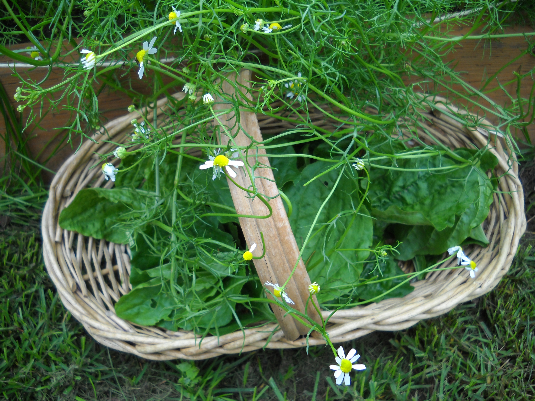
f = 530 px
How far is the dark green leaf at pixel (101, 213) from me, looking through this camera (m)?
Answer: 0.531
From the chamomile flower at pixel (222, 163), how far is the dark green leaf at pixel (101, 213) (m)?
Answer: 0.226
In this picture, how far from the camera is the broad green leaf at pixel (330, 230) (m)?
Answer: 0.487
